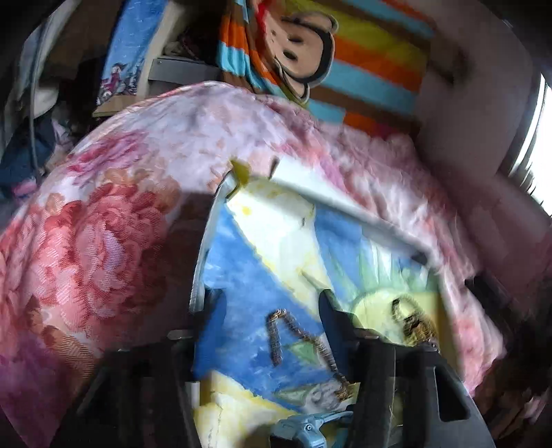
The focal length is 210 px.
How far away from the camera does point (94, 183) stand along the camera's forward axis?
0.502ft

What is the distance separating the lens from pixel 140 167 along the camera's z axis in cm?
17.8

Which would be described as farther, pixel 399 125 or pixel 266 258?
pixel 399 125

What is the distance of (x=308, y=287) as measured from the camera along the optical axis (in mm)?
181

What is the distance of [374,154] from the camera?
3.504ft

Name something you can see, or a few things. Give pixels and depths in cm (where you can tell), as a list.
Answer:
- pink floral blanket (104, 241): 13.3 cm
- painted board (242, 262): 15.7 cm
- brownish chain (274, 339)

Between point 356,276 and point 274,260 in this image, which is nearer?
point 274,260

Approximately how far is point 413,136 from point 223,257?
1.937 meters

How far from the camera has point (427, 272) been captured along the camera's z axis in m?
0.275

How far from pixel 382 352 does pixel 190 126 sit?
30.0 cm

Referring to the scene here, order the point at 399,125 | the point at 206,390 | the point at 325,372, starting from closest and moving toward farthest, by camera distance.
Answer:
the point at 206,390, the point at 325,372, the point at 399,125

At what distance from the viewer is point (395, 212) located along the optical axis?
53.0 centimetres

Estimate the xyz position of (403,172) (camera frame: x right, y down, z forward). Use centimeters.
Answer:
(78.0, -40.4, 104.3)

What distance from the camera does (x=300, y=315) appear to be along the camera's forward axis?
161 millimetres

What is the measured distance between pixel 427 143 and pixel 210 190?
6.118ft

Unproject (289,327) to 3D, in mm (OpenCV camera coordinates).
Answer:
(13, 66, 151)

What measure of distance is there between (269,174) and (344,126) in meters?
1.241

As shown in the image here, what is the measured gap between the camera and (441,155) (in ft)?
3.680
